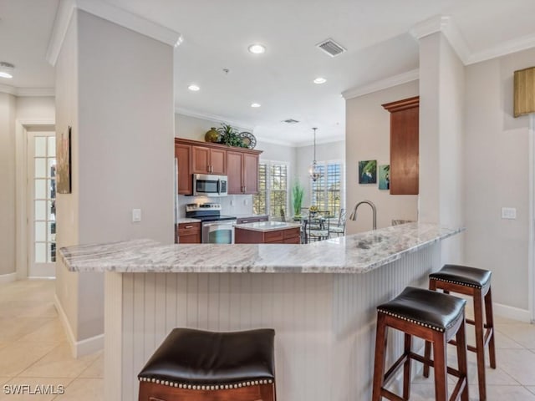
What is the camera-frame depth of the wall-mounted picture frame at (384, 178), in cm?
412.5
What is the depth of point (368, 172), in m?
4.34
